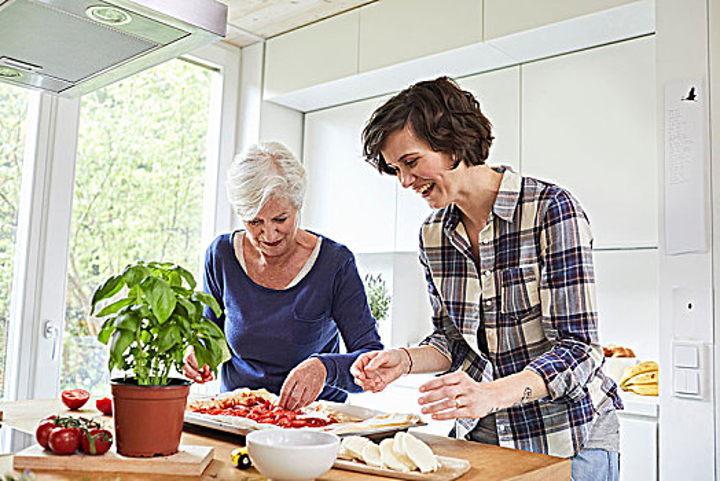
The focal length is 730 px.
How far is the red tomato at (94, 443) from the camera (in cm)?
118.7
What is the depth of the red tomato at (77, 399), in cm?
169.7
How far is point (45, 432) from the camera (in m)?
1.209
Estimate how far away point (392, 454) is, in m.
1.195
